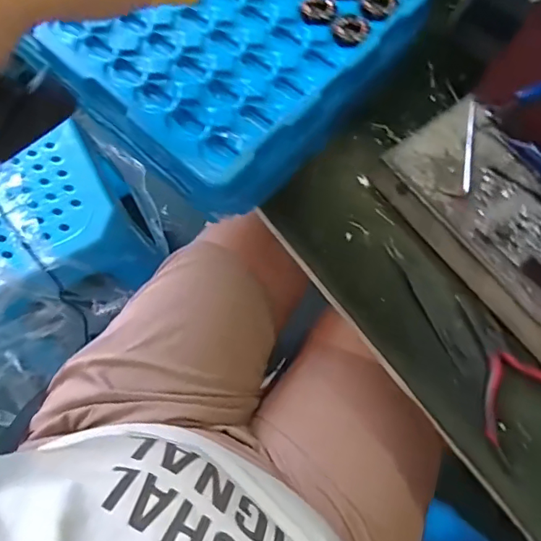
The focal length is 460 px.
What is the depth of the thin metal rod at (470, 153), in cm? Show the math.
Edge pixels: (472, 99), (465, 195)
Physical size ~ 7.7 cm
Size in pixels = sqrt((472 - 465)**2 + (195 - 99)**2) = 96 px
Distance = focal length * physical size / size in pixels = 460 * 7.7 / 96 = 36.9 cm
